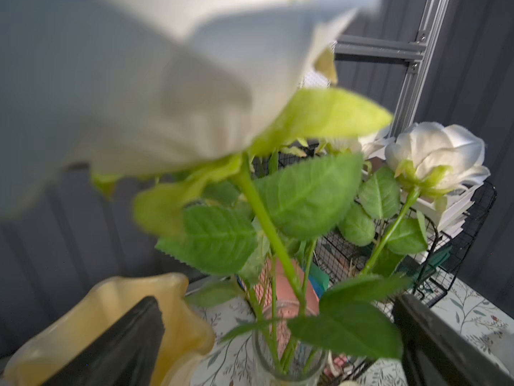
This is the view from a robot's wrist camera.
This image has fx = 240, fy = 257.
If we only count the gripper's forward direction, how far is the green stem seen at [415, 193] from the fingertips?
(A) 19.3 cm
(B) 11.1 cm
(B) 11.1 cm
Tell me whether the cream-yellow wavy-rimmed vase is above or below the gripper axis in the wrist view, and how far.
(A) down 12.8 cm
(B) up 12.8 cm
(A) down 12.8 cm
In which lateral direction, left or right, does the green stem seen at [415, 193] sit relative to the gripper?
(A) left
(B) right
(B) right
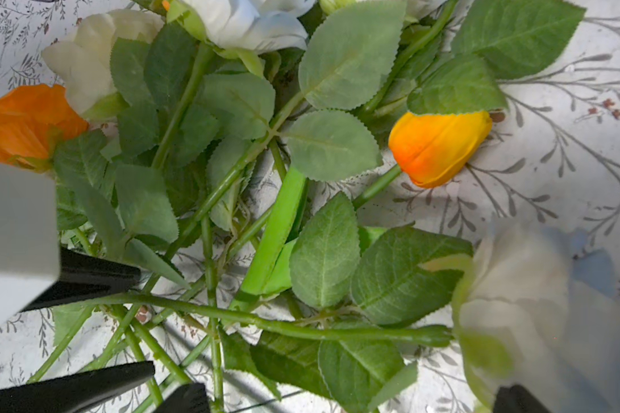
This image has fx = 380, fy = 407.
If we only count the gripper's forward direction, how far is the orange bud seen at [433, 142] from the fingertips?
(A) 9.2 cm
(B) 13.4 cm
(A) 9.2 cm
Tell me whether the orange bud seen at [433, 142] is above or below the gripper axis in the wrist view, and how far.
(A) down 3.0 cm
(B) up 3.0 cm
(B) up 3.0 cm
In which lateral direction, left or right, does the orange bud seen at [433, 142] sit relative to the gripper?
(A) right
(B) left
(A) right
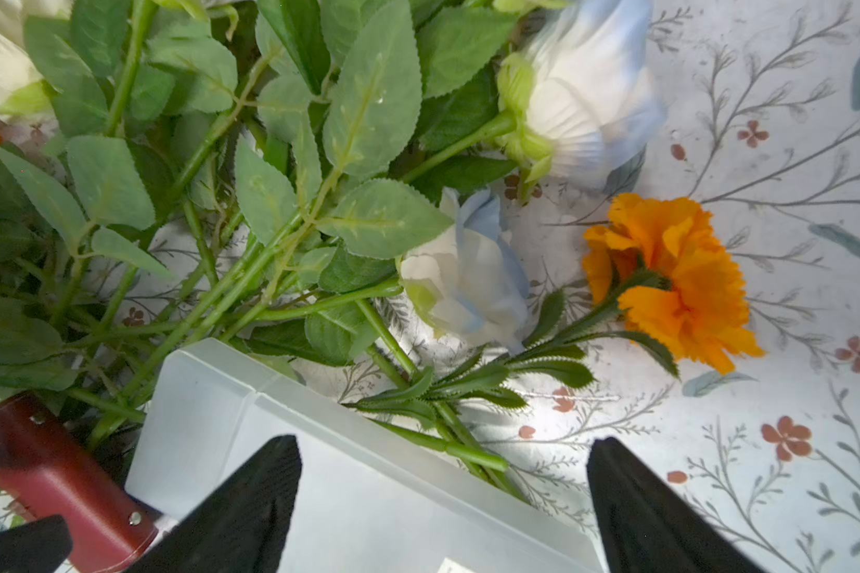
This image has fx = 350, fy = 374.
If we only count the gripper's forward direction, how far is the white rose seen at [463, 276] from the fingertips?
(A) 5.5 cm
(B) 3.5 cm
(A) 5.5 cm
Tell me whether the orange marigold seen at [696, 317] is above or below the gripper axis in the wrist view, and how far.
Up 0.8 cm.
In which lateral direction, left or right, does the frosted white plastic box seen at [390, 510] sit relative to the gripper?
(A) left
(B) right
(A) left
